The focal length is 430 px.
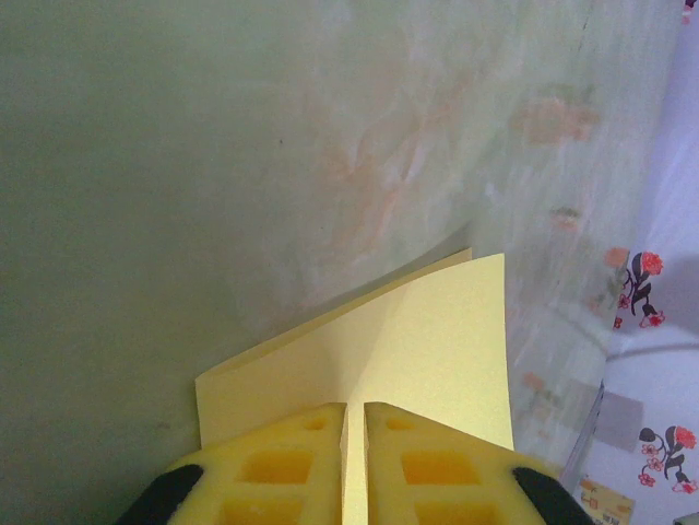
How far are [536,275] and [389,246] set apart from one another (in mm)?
136

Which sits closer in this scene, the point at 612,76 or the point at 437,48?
the point at 437,48

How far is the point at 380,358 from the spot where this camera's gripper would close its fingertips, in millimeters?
15

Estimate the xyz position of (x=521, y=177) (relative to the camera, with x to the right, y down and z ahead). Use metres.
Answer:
(0.066, -0.033, 0.165)

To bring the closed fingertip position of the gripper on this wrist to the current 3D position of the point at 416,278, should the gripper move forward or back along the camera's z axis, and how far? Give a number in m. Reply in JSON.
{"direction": "forward", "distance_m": 0.021}

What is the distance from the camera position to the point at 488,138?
13.4 cm

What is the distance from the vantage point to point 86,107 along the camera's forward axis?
0.049 m

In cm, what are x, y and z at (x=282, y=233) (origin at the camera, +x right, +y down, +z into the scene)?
(-1.2, -0.5, 7.6)

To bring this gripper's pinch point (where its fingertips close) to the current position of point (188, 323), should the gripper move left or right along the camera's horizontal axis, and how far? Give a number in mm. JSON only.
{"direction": "left", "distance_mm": 26}

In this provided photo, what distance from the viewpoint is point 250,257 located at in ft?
0.236

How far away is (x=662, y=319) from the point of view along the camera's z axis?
1.806ft

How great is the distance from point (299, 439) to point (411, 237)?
5.7cm

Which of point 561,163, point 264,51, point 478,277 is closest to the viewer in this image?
point 264,51

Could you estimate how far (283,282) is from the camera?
0.079 meters

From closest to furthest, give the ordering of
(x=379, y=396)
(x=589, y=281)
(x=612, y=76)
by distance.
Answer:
(x=379, y=396) → (x=612, y=76) → (x=589, y=281)

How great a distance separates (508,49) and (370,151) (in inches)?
2.94

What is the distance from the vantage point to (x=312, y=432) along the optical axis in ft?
0.246

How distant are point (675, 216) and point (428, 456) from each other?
591mm

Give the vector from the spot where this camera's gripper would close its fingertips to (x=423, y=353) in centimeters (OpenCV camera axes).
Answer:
(2.0, -0.3, 2.9)

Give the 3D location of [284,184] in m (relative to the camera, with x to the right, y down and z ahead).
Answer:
(-0.011, -0.013, 0.074)

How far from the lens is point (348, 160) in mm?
86

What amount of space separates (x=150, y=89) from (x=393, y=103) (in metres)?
0.054

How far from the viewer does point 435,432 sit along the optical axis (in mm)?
75

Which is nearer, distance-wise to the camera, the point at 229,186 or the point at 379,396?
the point at 229,186

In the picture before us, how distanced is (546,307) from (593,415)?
1.490 feet

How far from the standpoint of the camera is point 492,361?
0.174 metres

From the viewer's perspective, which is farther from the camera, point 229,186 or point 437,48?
point 437,48
